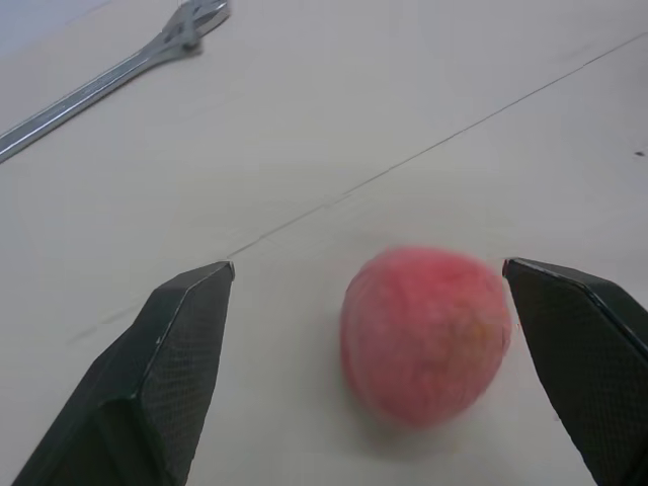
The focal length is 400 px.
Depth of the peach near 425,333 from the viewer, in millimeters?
109
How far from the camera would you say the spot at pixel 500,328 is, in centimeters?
11.0
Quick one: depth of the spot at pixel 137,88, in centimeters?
27.0
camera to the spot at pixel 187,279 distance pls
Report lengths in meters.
0.080
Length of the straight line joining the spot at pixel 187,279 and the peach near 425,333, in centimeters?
6.4
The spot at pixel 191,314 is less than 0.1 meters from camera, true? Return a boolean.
true
